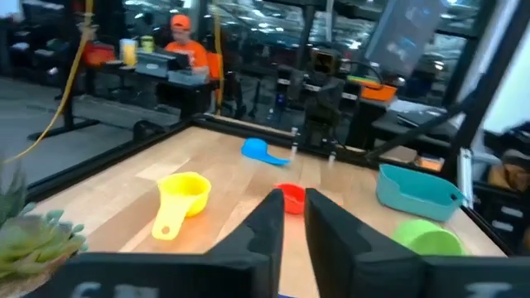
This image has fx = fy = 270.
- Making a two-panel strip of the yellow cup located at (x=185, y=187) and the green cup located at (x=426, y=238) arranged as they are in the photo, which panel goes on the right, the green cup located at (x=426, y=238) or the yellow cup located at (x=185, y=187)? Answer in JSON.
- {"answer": "the green cup"}
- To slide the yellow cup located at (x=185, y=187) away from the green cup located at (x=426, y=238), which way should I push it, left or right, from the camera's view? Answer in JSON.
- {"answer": "left"}
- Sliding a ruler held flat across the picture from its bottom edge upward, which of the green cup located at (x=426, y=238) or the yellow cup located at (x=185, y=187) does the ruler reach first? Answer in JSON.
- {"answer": "the green cup"}
